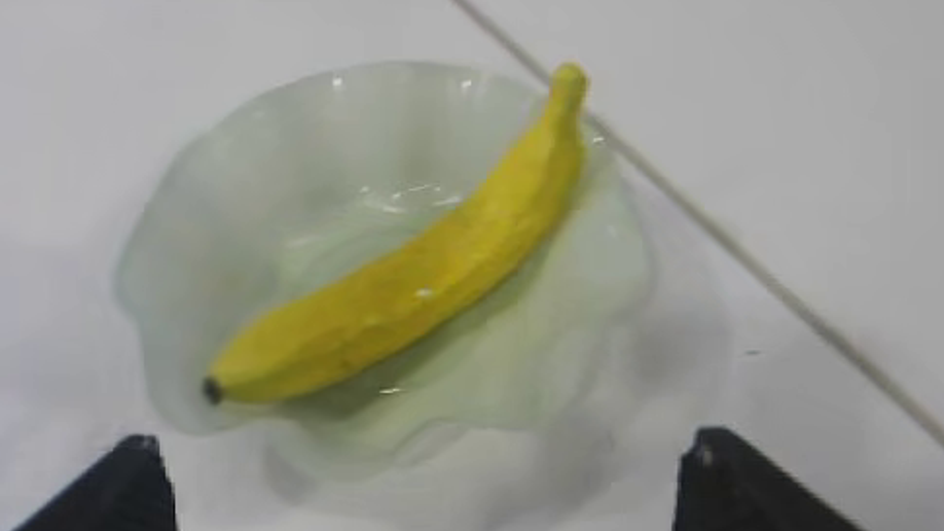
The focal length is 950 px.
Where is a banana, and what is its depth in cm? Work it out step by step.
Position in the image: (415, 269)
Opposite edges: (252, 404), (580, 135)
Span in the image = sqrt((580 - 252)^2 + (404 - 135)^2) = 424 px
True span: about 18.5 cm
Distance = focal length * true span / span in the image = 950 * 18.5 / 424 = 41.5 cm
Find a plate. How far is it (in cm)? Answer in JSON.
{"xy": [191, 220], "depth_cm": 44.6}
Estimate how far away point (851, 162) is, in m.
0.482
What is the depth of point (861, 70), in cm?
52.0
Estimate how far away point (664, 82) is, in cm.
53.2
